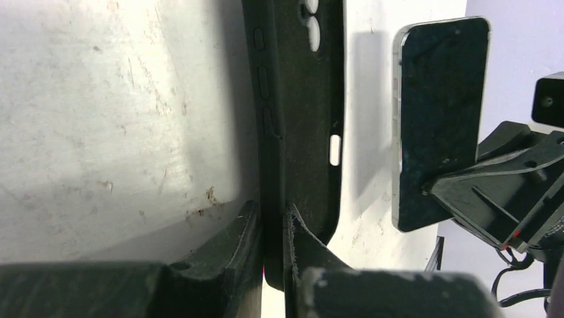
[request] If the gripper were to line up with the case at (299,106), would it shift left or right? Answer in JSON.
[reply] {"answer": "right"}
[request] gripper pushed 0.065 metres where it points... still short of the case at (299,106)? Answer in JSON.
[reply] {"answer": false}
